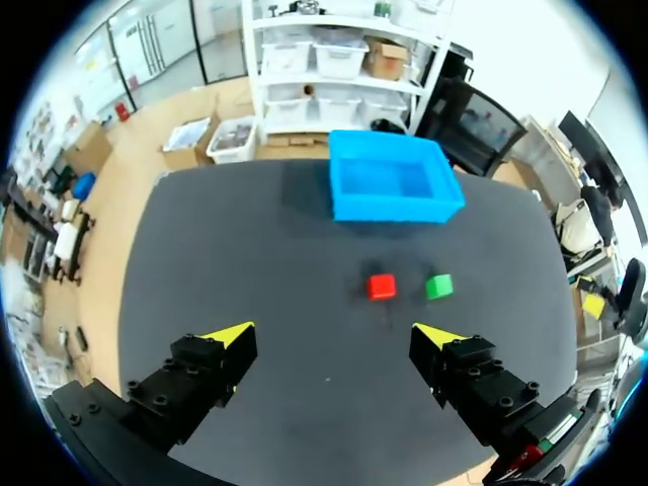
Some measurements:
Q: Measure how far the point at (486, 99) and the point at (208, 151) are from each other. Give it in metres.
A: approx. 1.624 metres
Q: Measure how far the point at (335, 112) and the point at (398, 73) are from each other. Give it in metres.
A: approx. 0.516 metres
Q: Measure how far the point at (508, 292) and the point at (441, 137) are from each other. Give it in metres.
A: approx. 1.021 metres
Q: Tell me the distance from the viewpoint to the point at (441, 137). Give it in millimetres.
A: approx. 996 millimetres
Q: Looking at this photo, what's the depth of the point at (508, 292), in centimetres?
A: approx. 33.1 centimetres
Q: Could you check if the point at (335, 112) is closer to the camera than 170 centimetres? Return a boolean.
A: true
